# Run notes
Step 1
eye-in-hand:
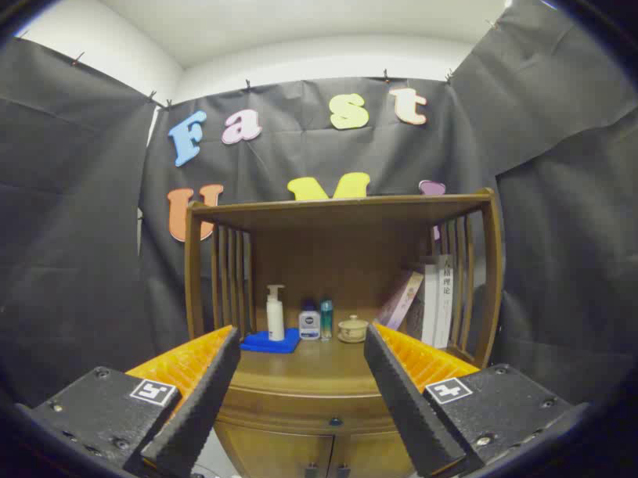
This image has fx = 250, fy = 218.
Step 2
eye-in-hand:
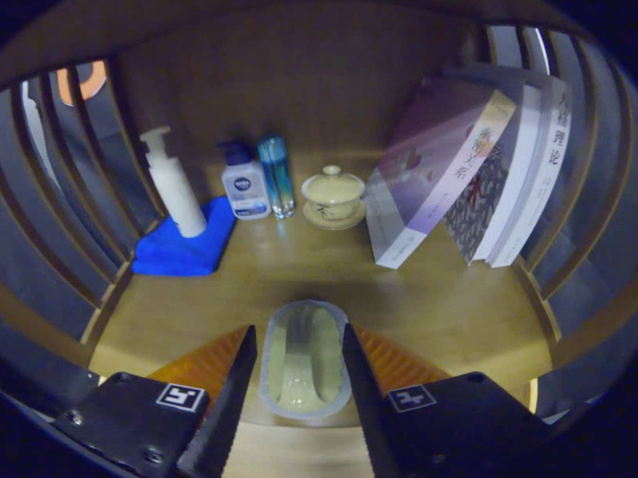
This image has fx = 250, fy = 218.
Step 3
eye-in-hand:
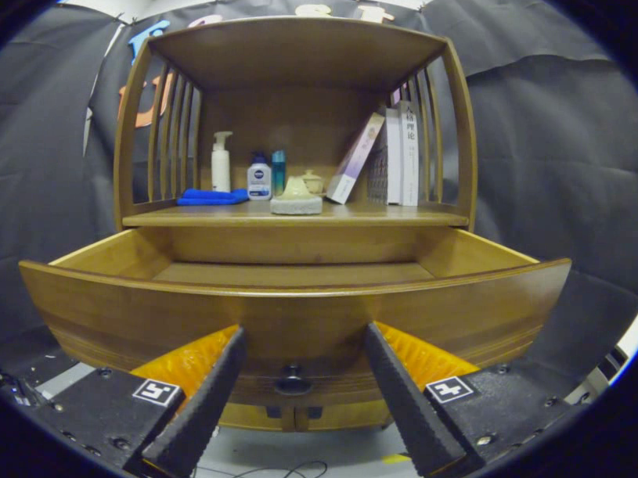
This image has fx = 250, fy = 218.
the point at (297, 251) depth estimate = 45.2 cm
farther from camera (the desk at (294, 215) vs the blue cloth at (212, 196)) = the blue cloth
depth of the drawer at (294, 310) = 14.4 cm
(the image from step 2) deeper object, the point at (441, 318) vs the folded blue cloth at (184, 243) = the folded blue cloth at (184, 243)
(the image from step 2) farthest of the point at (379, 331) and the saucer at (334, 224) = the saucer at (334, 224)
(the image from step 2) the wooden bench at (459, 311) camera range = 21.5 cm
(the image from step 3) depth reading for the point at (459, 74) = 27.2 cm
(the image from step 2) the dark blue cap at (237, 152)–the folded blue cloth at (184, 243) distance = 15.4 cm
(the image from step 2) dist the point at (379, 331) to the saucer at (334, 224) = 16.2 cm
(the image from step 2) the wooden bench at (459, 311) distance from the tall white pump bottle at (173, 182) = 37.4 cm
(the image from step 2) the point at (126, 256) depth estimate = 28.2 cm
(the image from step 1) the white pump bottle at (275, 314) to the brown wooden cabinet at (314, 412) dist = 37.6 cm
